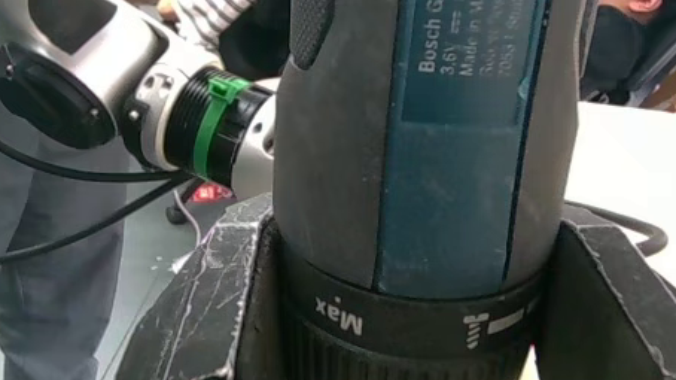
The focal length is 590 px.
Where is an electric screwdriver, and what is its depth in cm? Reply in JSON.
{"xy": [426, 100], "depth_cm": 6.2}
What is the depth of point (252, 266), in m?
0.069
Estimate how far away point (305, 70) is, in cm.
6.6
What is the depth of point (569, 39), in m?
0.063
